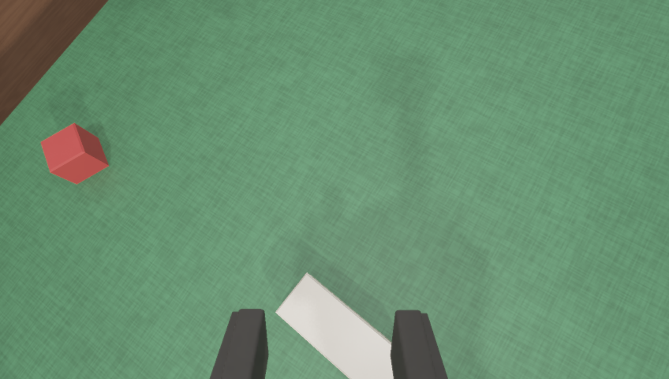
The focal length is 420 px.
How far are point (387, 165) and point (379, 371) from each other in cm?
12.0

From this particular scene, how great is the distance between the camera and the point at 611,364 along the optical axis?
0.694 ft

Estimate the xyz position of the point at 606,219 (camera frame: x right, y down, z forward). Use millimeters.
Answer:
(152, 17, 234)

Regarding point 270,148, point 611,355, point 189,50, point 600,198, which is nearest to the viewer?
point 611,355

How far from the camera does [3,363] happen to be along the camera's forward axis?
10.21 inches

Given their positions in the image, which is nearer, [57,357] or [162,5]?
[57,357]

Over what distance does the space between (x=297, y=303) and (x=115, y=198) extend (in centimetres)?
15.2

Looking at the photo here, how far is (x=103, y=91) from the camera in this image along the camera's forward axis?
0.315 m

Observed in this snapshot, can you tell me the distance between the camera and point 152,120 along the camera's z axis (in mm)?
300

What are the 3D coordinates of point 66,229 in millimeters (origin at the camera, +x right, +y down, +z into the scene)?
(-182, 27, 282)

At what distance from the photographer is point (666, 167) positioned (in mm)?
238

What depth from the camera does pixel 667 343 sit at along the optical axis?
0.211 metres

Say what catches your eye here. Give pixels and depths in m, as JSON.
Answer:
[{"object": "block", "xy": [337, 331], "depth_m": 0.220}, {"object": "cube", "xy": [74, 154], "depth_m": 0.269}]

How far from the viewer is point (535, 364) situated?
0.217m

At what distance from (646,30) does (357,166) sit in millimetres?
203

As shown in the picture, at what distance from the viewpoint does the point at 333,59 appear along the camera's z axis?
29.3 centimetres

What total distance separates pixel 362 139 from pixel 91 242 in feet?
0.629

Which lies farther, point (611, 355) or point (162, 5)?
point (162, 5)
